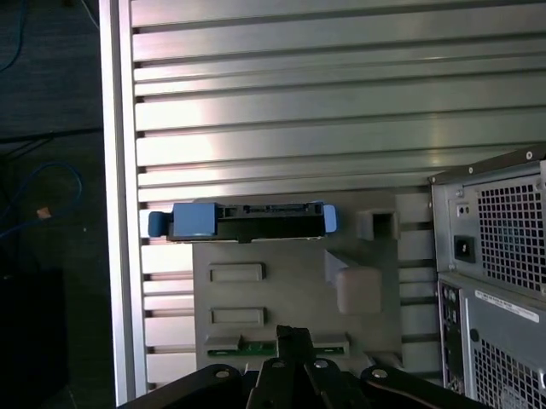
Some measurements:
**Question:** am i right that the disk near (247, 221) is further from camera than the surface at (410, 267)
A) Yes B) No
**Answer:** B

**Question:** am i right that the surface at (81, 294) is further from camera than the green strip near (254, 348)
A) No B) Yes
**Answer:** B

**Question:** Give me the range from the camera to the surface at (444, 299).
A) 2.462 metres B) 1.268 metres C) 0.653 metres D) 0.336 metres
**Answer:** D

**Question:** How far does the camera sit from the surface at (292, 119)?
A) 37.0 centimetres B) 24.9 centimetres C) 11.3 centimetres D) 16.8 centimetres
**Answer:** A

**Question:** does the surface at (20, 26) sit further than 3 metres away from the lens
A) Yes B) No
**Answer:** B

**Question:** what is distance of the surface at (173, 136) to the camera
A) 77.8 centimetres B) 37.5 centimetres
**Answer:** B

